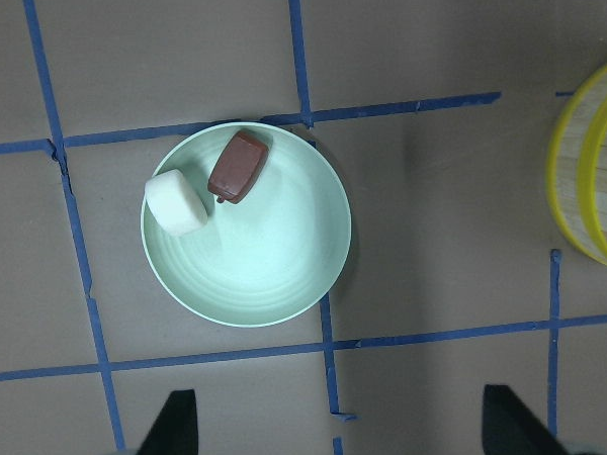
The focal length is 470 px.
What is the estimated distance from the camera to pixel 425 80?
43.3cm

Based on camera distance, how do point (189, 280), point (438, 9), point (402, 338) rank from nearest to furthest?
1. point (438, 9)
2. point (189, 280)
3. point (402, 338)

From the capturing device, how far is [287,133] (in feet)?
1.39

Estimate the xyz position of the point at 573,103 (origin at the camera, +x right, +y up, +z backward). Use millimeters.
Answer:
(243, 112, -424)

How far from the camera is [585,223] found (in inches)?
15.68

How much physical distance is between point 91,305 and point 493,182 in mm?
424

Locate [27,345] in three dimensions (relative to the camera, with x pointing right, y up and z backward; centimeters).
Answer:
(-29.3, -12.5, -50.1)

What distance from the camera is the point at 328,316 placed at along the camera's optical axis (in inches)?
19.42

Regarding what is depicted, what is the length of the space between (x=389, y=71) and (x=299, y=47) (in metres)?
0.09

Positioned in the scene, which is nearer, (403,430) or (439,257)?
(439,257)

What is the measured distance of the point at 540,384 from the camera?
0.51 meters

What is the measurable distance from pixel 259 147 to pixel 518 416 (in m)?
0.33

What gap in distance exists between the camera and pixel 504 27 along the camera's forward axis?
0.42 metres

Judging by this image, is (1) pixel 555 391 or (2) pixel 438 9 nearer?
(2) pixel 438 9

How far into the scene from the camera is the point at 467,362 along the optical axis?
50.9 centimetres

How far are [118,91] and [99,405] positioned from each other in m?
0.34

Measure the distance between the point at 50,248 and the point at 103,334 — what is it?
0.343 feet

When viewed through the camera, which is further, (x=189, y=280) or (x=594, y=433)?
(x=594, y=433)

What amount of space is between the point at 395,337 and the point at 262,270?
15.8 cm

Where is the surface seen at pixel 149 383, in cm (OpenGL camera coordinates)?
(-16.7, -17.0, -51.1)

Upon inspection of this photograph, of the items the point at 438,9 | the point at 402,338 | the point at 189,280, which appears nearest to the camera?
the point at 438,9

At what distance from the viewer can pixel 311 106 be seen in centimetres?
44.1

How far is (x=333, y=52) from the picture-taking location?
42.8 centimetres
